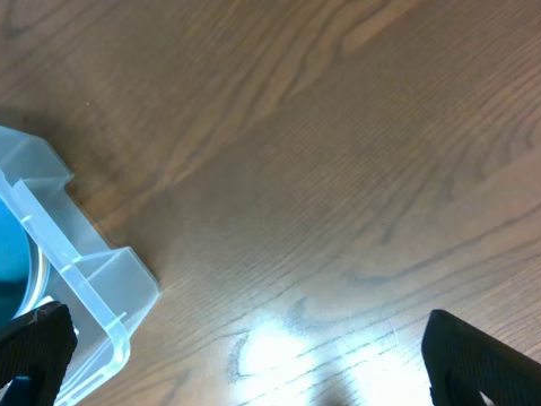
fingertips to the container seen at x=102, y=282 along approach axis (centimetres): 18.2
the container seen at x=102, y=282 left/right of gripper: left
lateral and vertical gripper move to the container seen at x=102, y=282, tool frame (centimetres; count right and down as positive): (-12.1, 12.0)
